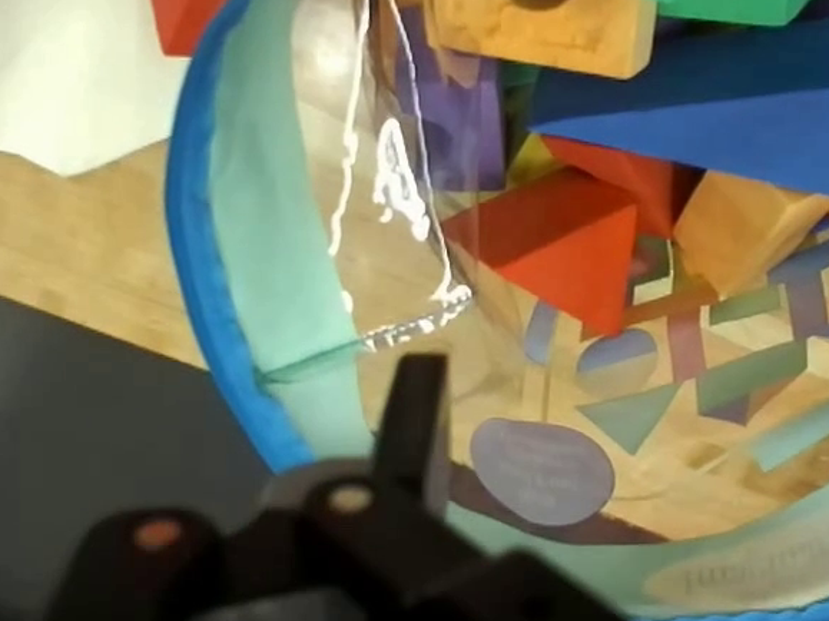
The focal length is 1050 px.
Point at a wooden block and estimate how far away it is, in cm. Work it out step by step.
Location: (748, 219)
Endpoints: (702, 180), (785, 256)
Span in pixels = sqrt((785 - 702)**2 + (256 - 180)**2) = 113 px
Physical span ~ 4.5 cm
Distance from the camera = focal length * physical span / span in pixels = 1050 * 4.5 / 113 = 41.8 cm
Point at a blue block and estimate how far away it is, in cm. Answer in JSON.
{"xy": [816, 105], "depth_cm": 34.5}
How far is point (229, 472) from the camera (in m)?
2.161
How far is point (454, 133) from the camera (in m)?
0.388
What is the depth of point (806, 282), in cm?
41.7
